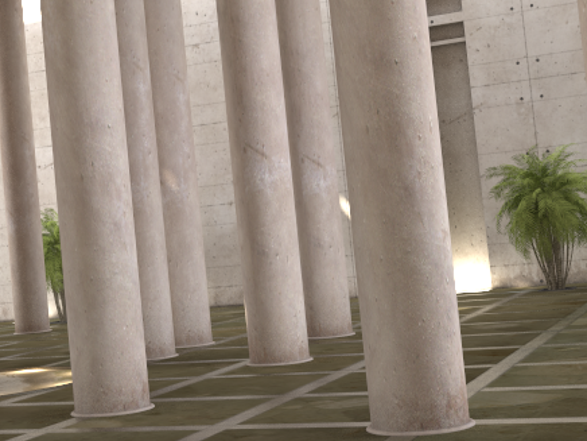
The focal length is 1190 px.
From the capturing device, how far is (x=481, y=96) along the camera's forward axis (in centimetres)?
2850

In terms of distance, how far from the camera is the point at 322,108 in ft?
63.3

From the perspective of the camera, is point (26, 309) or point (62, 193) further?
point (26, 309)

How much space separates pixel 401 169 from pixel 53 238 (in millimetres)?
21547

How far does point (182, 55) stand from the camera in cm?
1994

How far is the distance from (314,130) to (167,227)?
2.92 m

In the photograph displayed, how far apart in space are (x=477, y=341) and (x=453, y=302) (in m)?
6.89

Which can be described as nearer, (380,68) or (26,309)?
(380,68)

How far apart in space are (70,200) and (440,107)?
58.8ft

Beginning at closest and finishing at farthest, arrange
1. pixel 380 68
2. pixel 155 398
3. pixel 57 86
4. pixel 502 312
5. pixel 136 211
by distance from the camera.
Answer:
pixel 380 68 → pixel 57 86 → pixel 155 398 → pixel 136 211 → pixel 502 312

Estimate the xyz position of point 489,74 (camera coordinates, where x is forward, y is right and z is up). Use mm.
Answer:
(28434, 4563, 3419)

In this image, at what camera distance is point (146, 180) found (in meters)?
18.1

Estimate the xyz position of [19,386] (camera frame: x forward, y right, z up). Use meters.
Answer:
(15.77, -3.66, -2.22)

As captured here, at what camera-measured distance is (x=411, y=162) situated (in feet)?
31.9

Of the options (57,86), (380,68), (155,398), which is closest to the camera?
(380,68)

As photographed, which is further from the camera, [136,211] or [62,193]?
[136,211]

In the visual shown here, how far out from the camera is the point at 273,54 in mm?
15939

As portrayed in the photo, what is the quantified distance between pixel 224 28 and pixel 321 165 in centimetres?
393

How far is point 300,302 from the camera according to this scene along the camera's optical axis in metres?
16.0

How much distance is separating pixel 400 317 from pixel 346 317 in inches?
380

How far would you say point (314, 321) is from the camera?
756 inches

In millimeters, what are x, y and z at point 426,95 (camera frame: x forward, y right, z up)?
(9834, 1072, 1022)

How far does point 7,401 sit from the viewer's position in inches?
559
